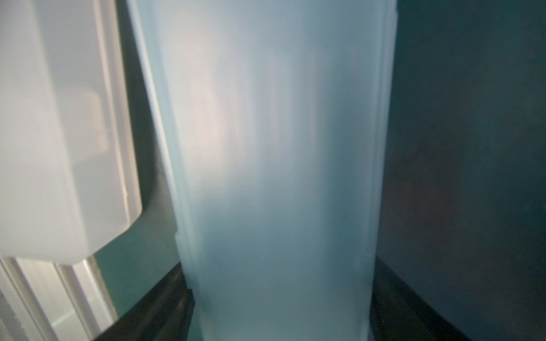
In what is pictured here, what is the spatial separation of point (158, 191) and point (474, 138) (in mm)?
137

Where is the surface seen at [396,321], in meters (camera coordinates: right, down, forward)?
(0.044, 0.053, 0.069)

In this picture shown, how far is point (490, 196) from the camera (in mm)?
85

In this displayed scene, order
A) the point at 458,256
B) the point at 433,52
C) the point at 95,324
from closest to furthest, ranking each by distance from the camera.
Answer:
the point at 433,52 < the point at 458,256 < the point at 95,324

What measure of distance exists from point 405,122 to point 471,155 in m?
0.03

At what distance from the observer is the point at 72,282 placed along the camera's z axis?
10.7cm

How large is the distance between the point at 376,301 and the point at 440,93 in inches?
3.28

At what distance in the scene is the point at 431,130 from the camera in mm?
78

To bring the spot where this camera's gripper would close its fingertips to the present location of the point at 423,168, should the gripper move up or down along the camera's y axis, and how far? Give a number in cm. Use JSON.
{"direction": "up", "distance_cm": 4.8}

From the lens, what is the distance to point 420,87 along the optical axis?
2.90 inches

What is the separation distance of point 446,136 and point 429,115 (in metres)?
0.01

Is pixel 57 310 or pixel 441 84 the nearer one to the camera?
pixel 441 84

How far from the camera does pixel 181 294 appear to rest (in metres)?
0.08

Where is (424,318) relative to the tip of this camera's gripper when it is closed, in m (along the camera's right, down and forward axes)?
(0.046, -0.006, -0.036)

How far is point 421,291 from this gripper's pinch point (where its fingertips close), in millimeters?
79

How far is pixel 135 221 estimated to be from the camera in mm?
92

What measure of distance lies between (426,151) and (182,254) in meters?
0.11

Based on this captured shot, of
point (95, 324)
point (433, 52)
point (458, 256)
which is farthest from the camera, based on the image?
point (95, 324)

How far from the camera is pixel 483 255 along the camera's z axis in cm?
9.3

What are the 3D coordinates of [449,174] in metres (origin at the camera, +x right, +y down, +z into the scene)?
(0.076, 0.005, 0.082)

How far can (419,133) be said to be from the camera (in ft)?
0.26

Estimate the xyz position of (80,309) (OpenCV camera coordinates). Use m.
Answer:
(-0.113, 0.081, 0.113)

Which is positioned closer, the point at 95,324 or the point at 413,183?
the point at 413,183

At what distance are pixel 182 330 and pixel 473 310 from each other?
0.479ft

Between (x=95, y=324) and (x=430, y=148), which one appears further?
(x=95, y=324)

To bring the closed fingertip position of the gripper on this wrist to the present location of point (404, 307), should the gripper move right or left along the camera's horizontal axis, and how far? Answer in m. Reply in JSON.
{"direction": "right", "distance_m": 0.044}

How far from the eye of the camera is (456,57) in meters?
0.07
